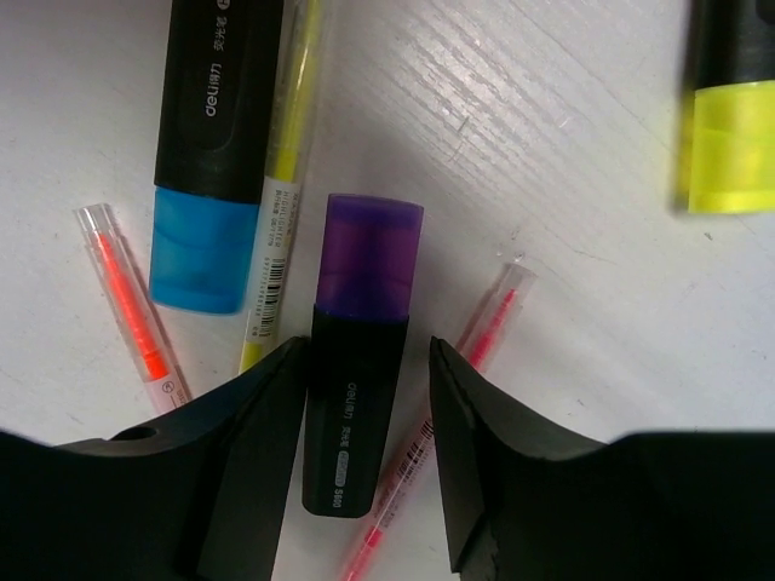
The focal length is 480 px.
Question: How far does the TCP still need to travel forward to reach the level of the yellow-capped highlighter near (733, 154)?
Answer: 0.9 in along the approach axis.

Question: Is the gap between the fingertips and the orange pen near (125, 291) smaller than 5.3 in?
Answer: yes

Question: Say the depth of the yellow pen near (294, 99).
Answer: Roughly 4.9 in.

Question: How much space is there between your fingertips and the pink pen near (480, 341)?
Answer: roughly 1.4 in

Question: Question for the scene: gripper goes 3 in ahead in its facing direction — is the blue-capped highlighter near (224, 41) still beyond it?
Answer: no

